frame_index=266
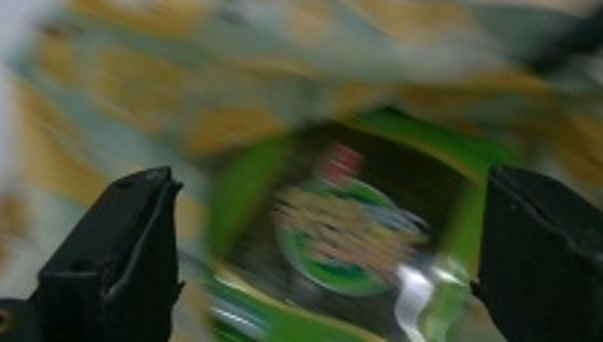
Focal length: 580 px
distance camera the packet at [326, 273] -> 22.3 cm
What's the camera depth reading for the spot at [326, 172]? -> 24.3 cm
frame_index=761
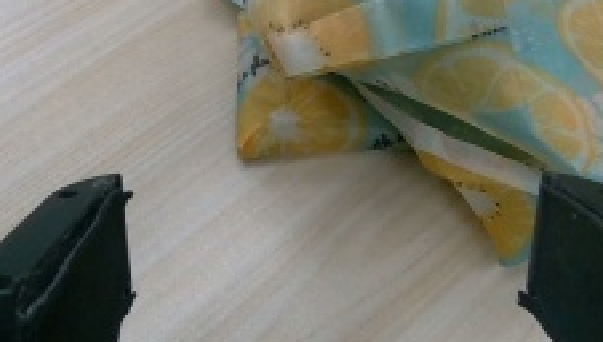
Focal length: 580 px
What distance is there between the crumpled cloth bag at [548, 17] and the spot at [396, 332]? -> 11.0 cm
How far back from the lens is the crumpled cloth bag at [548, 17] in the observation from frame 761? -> 18.6 cm
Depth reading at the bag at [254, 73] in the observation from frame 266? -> 20.1 cm
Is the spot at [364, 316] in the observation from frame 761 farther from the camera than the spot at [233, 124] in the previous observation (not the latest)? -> no
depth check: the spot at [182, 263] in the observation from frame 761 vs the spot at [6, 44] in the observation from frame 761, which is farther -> the spot at [6, 44] in the observation from frame 761
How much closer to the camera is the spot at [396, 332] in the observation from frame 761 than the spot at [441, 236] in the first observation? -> 6.1 cm
